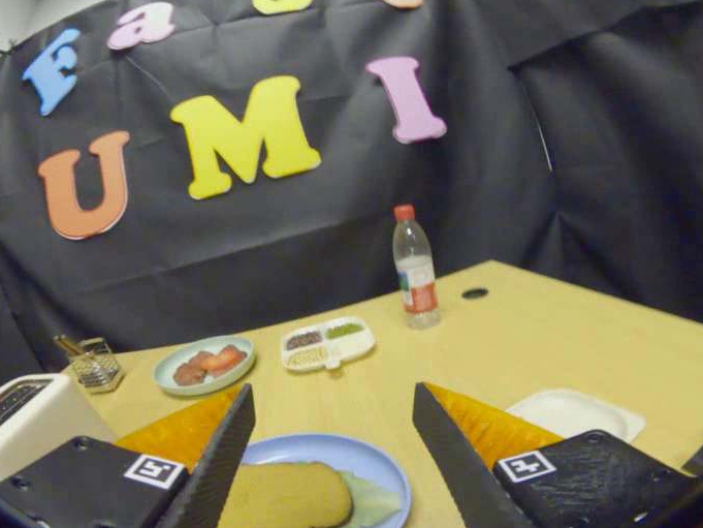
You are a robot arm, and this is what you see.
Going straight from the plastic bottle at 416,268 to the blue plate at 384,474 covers 37.1 centimeters.
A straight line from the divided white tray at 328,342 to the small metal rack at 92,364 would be 47.5 centimeters long.
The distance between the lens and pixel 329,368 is 47.8 centimeters.
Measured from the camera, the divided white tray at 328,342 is 55.8 centimeters away.
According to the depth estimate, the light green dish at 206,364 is 53.5 centimeters from the camera.
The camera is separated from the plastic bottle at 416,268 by 53.0 centimeters.
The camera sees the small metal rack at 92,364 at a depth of 46.7 centimeters.
